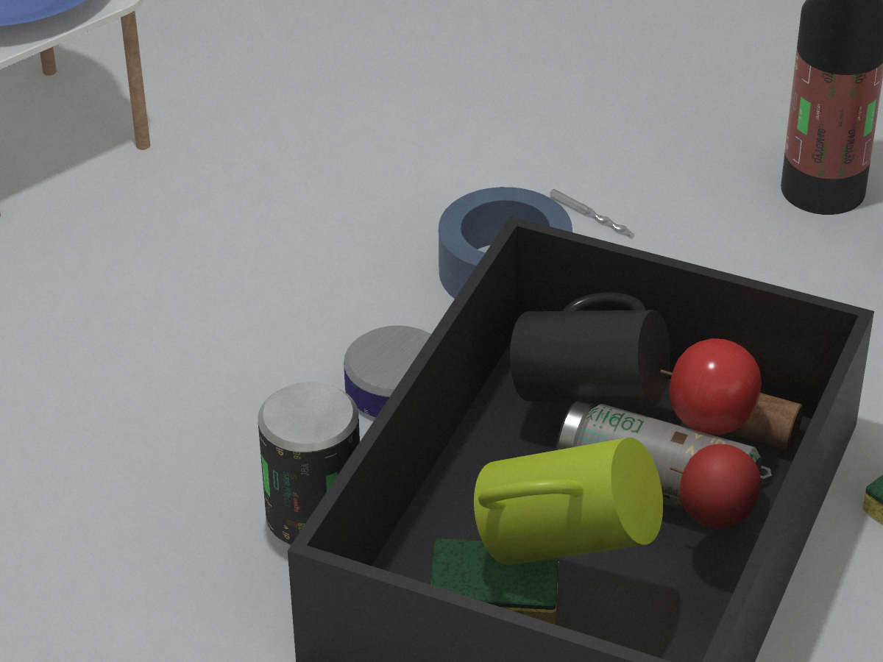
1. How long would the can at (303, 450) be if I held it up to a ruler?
Roughly 0.10m.
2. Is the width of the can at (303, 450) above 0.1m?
No.
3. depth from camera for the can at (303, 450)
Roughly 1.61m.
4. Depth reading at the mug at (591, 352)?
Roughly 1.69m.
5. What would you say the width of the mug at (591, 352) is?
Roughly 0.12m.
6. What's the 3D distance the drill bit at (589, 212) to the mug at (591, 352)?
Roughly 0.31m.
